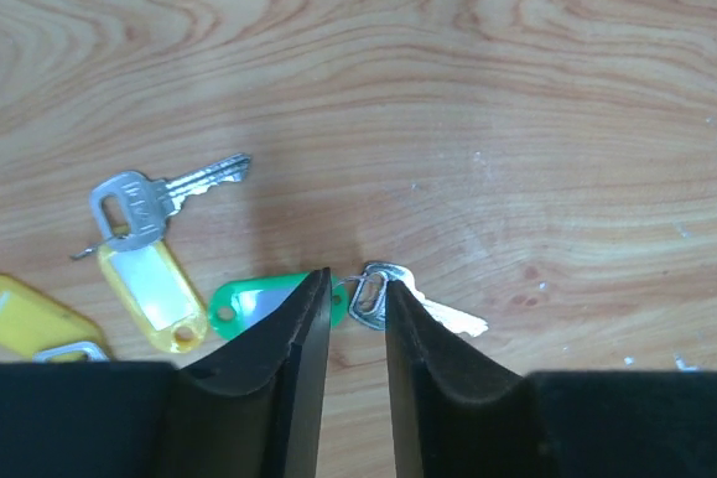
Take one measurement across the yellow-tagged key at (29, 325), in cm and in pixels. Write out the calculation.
True size: about 2.2 cm
Edge pixels: (16, 352), (44, 296)
Apparent size = sqrt((44 - 16)^2 + (352 - 296)^2) = 63 px
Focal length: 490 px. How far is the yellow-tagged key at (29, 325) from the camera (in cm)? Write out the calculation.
Distance from the camera = focal length * true size / apparent size = 490 * 2.2 / 63 = 17.1 cm
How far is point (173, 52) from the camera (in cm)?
15.3
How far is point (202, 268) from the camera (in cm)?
16.7
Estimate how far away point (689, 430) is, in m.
0.03
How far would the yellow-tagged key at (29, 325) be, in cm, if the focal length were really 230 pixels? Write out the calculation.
Distance from the camera = focal length * true size / apparent size = 230 * 2.2 / 63 = 8.0 cm
